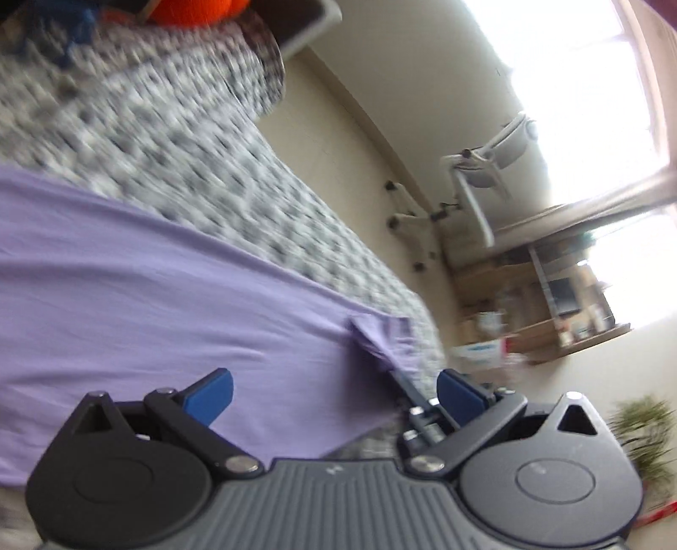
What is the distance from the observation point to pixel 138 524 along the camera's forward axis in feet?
0.115

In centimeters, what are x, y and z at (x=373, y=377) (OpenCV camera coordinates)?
(4.3, 8.4, 33.0)

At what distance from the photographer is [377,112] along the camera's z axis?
1.784 metres

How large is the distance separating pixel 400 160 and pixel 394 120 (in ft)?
0.970

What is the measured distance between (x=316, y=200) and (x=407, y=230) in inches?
57.52

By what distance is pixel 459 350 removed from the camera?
1819 mm

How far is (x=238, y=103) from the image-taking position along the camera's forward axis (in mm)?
331

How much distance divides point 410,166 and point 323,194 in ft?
3.713

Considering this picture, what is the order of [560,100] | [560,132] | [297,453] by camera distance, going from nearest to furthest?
[297,453]
[560,100]
[560,132]

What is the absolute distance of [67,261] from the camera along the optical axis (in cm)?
11.9

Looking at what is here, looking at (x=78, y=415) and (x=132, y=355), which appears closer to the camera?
(x=78, y=415)

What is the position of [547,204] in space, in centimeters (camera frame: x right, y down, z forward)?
(164.7, -72.2, 195.8)

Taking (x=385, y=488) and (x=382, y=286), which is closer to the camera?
(x=385, y=488)

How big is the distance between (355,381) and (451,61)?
201.1cm

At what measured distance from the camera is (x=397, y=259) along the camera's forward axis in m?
1.588

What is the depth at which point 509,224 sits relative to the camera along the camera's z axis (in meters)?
2.123

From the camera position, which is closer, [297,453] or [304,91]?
[297,453]

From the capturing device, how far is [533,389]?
1.647 m

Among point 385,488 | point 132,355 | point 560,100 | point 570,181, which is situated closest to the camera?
point 385,488

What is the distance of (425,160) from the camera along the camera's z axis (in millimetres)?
1983

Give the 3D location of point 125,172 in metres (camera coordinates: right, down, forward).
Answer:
(-0.140, -0.085, 0.167)

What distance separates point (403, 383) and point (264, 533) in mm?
251
